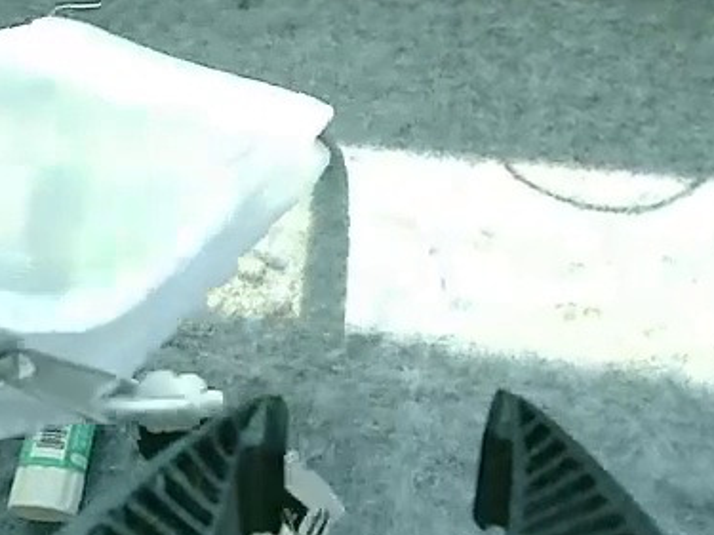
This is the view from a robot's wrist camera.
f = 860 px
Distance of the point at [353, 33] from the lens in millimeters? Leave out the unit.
352
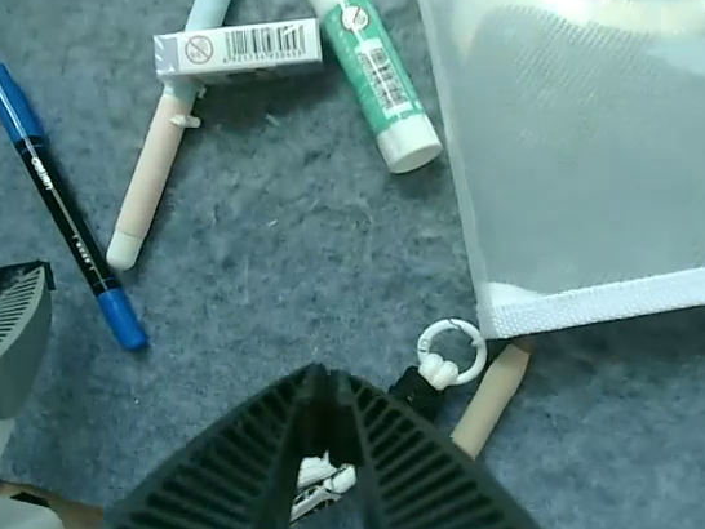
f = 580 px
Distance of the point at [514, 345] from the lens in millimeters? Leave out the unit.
191
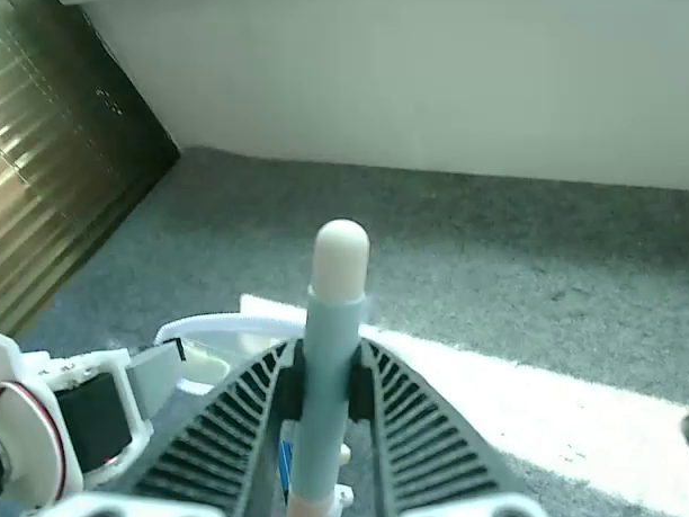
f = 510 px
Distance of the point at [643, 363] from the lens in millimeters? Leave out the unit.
378
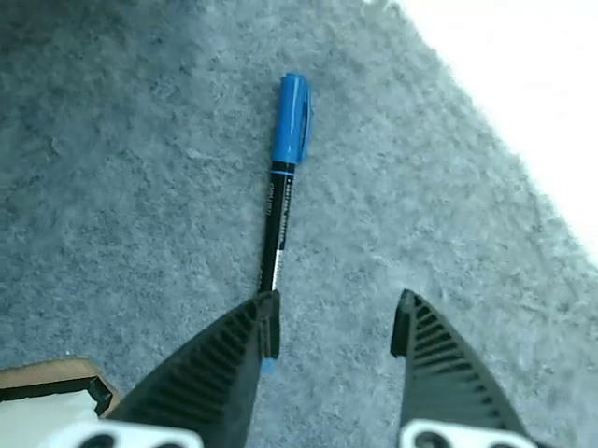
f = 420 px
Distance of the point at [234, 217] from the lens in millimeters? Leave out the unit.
209
